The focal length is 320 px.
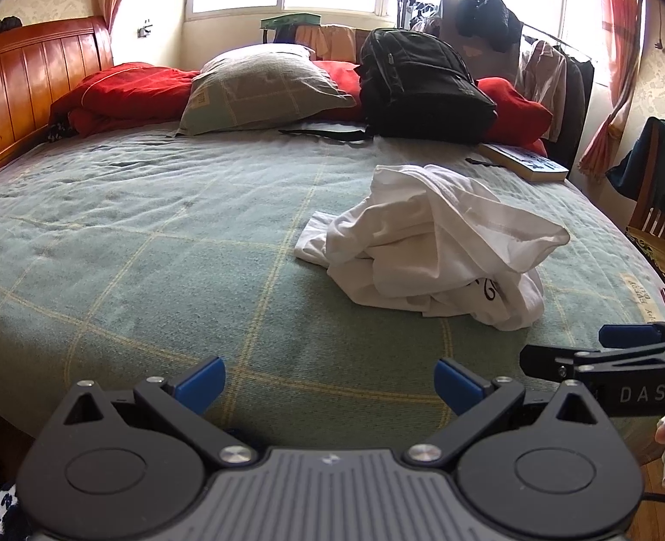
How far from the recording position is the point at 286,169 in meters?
0.508

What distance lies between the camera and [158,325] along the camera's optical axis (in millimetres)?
234

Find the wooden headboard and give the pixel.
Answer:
(40,74)

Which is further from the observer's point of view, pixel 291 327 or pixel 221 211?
pixel 221 211

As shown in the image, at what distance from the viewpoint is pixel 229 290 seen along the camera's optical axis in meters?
0.271

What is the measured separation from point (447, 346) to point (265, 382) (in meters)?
0.148

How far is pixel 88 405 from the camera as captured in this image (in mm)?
69

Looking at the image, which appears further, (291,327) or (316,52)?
(316,52)

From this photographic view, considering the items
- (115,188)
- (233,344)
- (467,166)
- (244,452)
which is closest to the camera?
(244,452)

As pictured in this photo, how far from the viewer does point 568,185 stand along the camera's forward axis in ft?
2.419

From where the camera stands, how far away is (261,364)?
8.82 inches

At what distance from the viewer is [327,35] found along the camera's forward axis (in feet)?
5.056

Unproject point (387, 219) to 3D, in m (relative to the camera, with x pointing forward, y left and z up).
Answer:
(0.256, -0.044, 0.041)

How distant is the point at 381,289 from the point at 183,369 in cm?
16.5

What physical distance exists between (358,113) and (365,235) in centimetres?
64.6

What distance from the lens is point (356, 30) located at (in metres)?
1.544

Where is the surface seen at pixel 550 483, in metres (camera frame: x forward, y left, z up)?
(0.040, -0.042, -0.040)

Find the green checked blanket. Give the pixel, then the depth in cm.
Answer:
(139, 234), 33.0 cm

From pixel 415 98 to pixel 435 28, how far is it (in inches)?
50.51
